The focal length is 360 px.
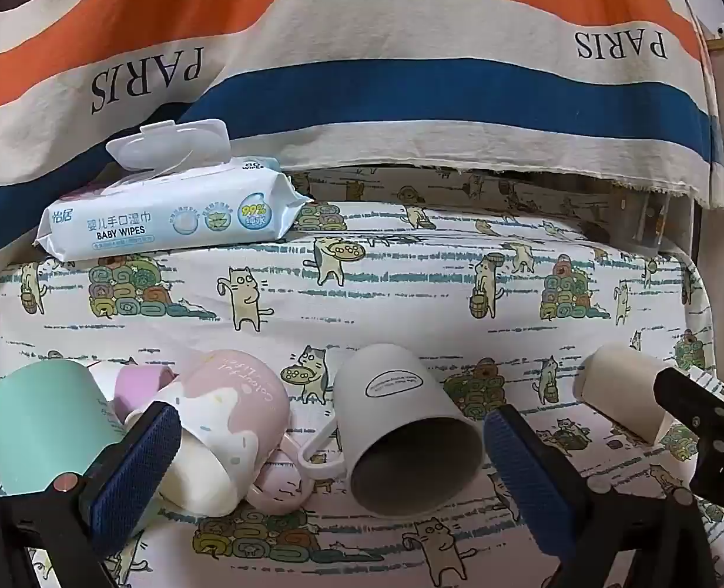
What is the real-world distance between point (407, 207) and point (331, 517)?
11.92 inches

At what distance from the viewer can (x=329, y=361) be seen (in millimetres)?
291

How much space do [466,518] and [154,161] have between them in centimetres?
36.2

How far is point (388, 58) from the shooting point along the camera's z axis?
0.288m

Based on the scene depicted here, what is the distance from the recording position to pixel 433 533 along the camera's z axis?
0.184m

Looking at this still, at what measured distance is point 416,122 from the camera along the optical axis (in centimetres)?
31.3

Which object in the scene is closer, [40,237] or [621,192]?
[40,237]

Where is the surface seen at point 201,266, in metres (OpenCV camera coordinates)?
(-0.119, -0.021, 0.250)

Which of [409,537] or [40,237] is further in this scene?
[40,237]

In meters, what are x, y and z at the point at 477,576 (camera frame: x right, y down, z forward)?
(0.069, 0.156, 0.149)

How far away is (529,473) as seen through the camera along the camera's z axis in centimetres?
7.7

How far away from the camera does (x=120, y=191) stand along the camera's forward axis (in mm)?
218

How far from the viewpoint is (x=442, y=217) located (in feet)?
1.244

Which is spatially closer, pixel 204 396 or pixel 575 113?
pixel 204 396

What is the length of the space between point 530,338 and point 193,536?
0.320 m

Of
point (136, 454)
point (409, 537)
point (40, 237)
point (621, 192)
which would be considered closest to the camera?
point (136, 454)

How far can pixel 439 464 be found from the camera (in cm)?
22.7

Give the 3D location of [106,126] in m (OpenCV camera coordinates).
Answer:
(-0.206, -0.141, 0.218)

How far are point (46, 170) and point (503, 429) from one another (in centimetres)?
31.7

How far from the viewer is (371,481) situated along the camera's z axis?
21.3 cm

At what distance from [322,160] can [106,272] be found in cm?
22.5

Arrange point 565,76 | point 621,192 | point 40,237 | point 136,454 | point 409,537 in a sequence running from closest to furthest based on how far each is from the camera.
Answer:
point 136,454 < point 409,537 < point 40,237 < point 565,76 < point 621,192

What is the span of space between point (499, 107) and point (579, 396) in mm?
305
